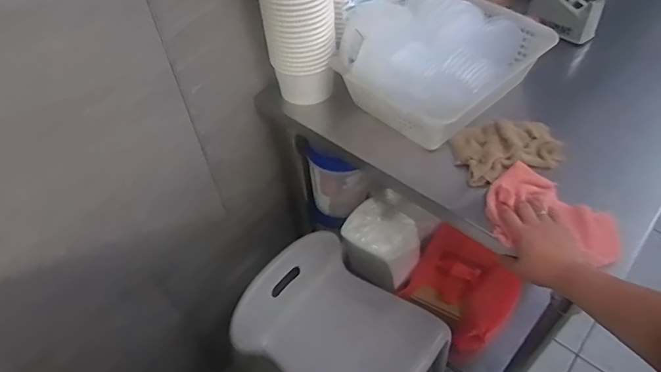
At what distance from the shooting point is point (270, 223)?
3.903 feet

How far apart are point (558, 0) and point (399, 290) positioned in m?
0.747

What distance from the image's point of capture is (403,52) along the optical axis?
30.91 inches

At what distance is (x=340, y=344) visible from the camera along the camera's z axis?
3.235ft

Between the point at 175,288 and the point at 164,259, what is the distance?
0.116 m

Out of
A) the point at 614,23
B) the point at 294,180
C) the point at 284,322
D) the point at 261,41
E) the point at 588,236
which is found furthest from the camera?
the point at 614,23

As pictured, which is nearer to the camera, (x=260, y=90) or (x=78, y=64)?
(x=78, y=64)

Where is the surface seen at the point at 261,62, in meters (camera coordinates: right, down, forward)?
(-0.130, -0.234, 0.882)

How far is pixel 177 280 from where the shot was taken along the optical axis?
1.073 metres

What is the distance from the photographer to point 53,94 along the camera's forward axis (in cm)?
64.9

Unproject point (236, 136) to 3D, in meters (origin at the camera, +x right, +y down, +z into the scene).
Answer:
(-0.191, -0.101, 0.945)

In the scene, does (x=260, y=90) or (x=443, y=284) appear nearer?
(x=260, y=90)

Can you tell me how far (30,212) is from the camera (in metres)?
0.691

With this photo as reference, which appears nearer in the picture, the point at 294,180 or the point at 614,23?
the point at 294,180

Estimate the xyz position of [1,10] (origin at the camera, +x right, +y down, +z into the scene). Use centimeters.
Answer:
(-38.8, -20.7, 55.0)

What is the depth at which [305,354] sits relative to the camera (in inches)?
38.50

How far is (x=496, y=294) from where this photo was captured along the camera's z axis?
1186mm

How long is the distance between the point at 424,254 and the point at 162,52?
0.866m

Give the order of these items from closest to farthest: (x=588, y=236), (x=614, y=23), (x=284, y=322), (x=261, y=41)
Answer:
(x=588, y=236) < (x=261, y=41) < (x=284, y=322) < (x=614, y=23)

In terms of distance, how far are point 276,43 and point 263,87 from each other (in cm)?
13.0

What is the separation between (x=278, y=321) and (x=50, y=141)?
1.852ft

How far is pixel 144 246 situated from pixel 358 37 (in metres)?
0.581

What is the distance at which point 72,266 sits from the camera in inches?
31.61
